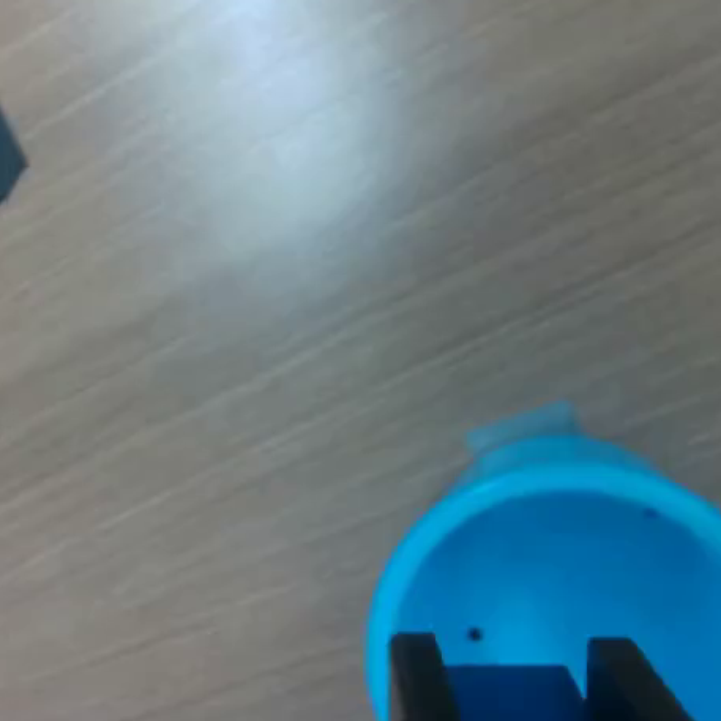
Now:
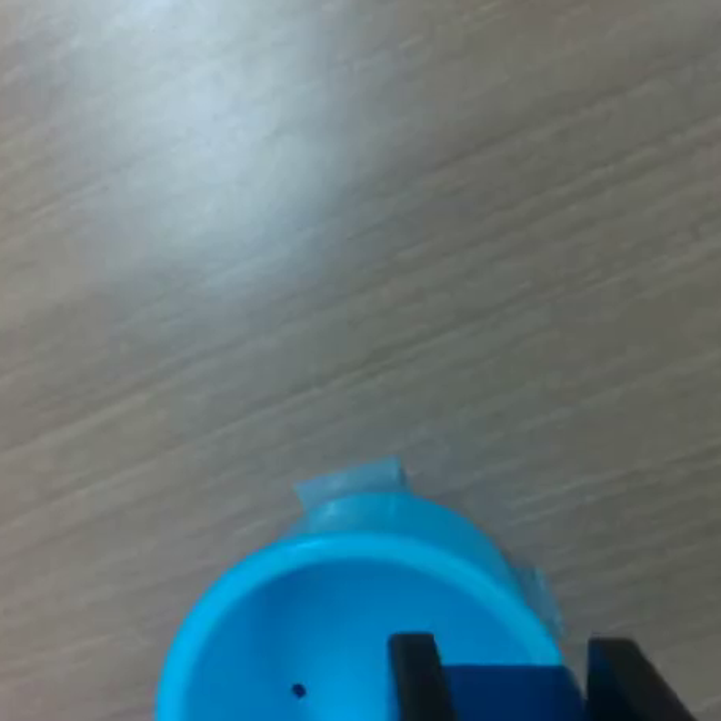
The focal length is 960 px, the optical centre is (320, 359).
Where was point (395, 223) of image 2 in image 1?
[558, 165]
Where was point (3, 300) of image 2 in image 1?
[171, 268]
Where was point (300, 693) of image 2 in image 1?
[477, 636]
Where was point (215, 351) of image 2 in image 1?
[379, 305]
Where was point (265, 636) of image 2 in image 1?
[447, 580]
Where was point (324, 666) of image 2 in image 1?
[504, 608]
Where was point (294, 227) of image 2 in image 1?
[454, 177]
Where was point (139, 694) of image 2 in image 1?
[319, 642]
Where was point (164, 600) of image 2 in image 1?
[339, 550]
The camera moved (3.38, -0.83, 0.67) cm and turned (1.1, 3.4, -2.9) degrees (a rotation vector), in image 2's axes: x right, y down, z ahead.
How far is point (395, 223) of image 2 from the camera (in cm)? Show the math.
In image 1: (558, 165)
Lens distortion: small
Without the rotation = (558, 165) rotated by (-1.1, -3.4, 2.9) degrees = (506, 197)
Disparity in x = 506 − 395 = 111 px
Pixels from centre = 506 − 320 = 186 px
Depth = (focal length × move right − pixels from centre × move ahead) / disparity = (960 × 3.38 − 186 × 0.67) / 111 = (3244.8 − 124.62) / 111 = 3120.18 / 111 = 28.1 cm
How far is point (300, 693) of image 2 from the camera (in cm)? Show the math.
In image 1: (477, 636)
Lens distortion: small
Without the rotation = (477, 636) rotated by (-1.1, -3.4, 2.9) degrees = (405, 660)
Disparity in x = 405 − 300 = 105 px
Pixels from centre = 405 − 320 = 85 px
Depth = (focal length × move right − pixels from centre × move ahead) / disparity = (960 × 3.38 − 85 × 0.67) / 105 = (3244.8 − 56.95) / 105 = 3187.85 / 105 = 30.4 cm
